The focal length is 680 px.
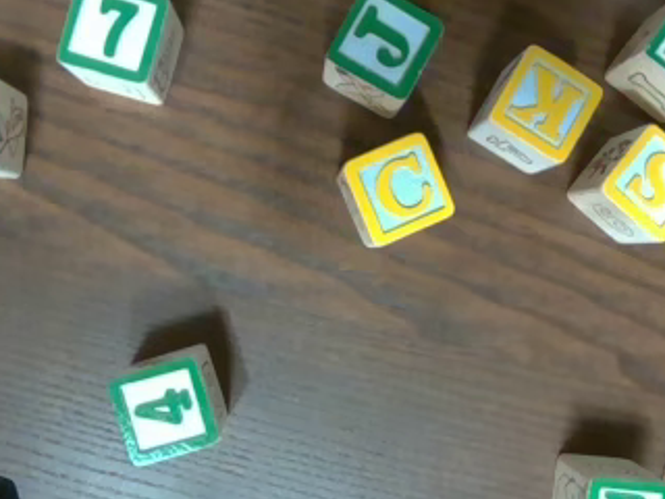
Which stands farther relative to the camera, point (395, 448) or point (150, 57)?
point (395, 448)

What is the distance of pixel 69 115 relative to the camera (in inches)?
9.75

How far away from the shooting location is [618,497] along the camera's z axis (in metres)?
0.225

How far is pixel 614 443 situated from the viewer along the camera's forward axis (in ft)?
0.841

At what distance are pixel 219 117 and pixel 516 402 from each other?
0.154 m

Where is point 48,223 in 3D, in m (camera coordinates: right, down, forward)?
(-0.103, -0.009, 0.247)

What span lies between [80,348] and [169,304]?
0.036 metres

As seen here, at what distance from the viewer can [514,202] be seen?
0.838 feet

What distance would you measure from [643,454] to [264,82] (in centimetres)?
20.3

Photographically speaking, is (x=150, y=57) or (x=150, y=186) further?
(x=150, y=186)

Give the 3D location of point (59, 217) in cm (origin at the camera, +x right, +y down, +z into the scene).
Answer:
(-9.9, -1.2, 24.7)

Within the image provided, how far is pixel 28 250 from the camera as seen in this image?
246mm

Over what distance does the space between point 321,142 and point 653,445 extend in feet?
0.571

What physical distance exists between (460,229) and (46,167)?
0.503ft

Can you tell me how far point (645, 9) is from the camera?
26.0 centimetres

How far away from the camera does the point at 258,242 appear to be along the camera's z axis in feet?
0.821

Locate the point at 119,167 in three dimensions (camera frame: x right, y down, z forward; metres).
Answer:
(-0.077, -0.030, 0.248)

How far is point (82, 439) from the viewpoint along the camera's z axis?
246 millimetres

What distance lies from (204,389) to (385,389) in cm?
7.0

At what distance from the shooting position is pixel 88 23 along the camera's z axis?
0.715ft

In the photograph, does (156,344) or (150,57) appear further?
(156,344)
